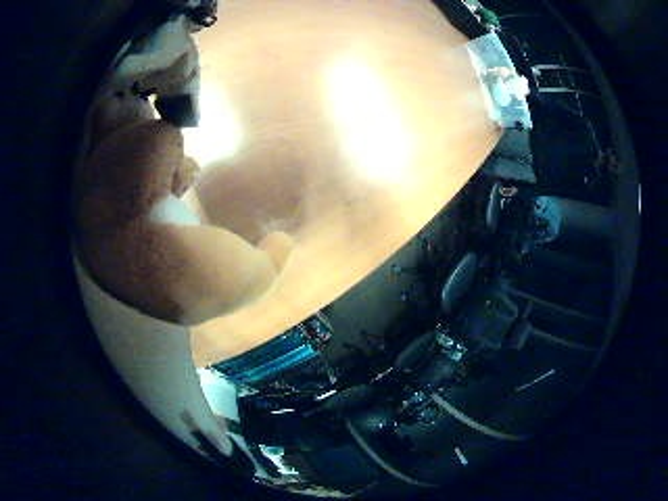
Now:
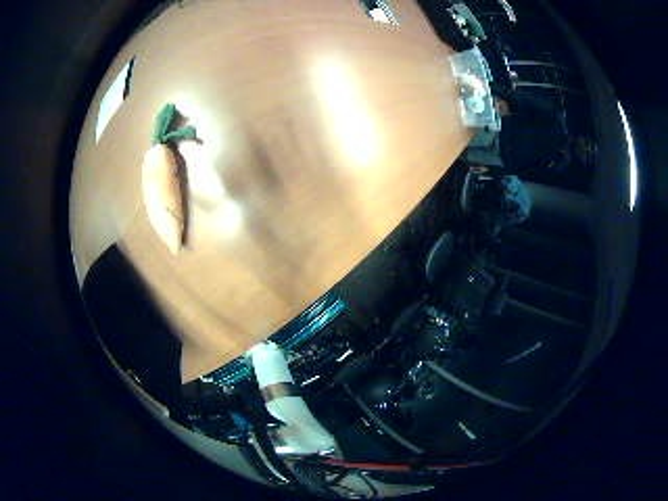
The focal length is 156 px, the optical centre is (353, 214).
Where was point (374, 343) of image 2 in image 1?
[376, 372]
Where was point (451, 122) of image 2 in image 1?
[476, 116]
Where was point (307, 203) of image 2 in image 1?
[224, 198]
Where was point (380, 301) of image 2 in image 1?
[389, 327]
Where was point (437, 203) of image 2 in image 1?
[459, 218]
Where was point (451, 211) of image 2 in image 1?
[475, 229]
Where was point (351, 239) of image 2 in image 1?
[309, 266]
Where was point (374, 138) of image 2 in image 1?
[356, 101]
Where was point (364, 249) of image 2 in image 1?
[336, 284]
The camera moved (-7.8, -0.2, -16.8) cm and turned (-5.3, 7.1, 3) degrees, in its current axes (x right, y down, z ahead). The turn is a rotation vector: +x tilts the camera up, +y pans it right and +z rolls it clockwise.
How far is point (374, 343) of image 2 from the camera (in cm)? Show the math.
Same point in image 1: (376, 372)
Lens distortion: too large to triangulate
Depth ≈ 167.0 cm
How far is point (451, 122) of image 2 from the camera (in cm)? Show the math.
Same point in image 1: (476, 116)
Lens distortion: too large to triangulate
Depth ≈ 57.2 cm
